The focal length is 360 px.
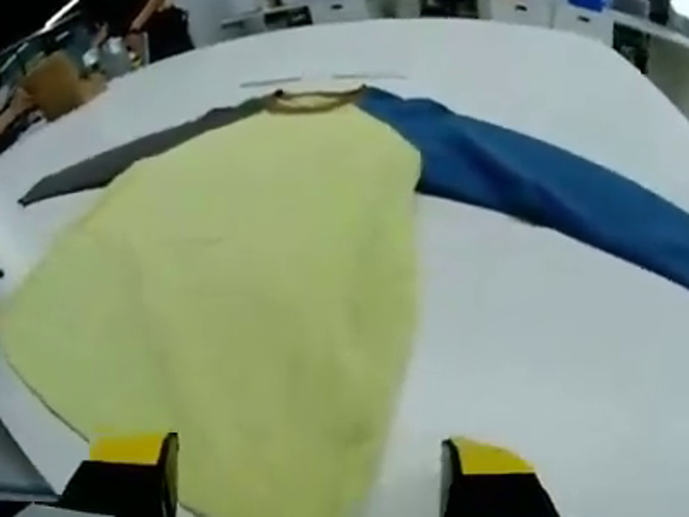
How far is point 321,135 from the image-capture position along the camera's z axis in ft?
1.065

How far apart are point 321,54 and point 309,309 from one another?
61.2 centimetres

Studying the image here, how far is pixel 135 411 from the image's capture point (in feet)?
0.524

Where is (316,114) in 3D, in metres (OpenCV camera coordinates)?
(-0.028, -0.156, 0.374)

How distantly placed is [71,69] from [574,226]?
1.496 metres

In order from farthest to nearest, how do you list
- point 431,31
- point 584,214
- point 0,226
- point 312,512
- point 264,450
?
point 431,31, point 0,226, point 584,214, point 264,450, point 312,512

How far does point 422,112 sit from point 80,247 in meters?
0.357

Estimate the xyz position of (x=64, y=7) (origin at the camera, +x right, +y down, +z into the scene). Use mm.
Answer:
(-3756, -3639, 3063)

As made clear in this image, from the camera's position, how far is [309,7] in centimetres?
204.0

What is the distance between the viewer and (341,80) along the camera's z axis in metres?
0.487

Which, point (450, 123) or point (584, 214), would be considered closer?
point (584, 214)

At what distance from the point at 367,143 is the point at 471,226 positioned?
0.129m

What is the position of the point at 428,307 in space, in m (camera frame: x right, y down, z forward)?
(0.042, 0.024, 0.180)

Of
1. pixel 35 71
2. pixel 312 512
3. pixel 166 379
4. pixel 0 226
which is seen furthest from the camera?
pixel 35 71

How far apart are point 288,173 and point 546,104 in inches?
12.55

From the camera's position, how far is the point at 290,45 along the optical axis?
75.7 cm

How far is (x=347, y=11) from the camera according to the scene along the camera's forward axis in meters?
2.021

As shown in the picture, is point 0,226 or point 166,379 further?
point 0,226

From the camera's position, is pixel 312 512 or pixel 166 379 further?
pixel 166 379

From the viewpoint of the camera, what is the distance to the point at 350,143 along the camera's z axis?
303 mm

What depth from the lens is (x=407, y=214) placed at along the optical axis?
8.87 inches

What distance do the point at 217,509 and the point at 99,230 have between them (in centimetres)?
27.4

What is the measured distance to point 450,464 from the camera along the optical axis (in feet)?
0.275
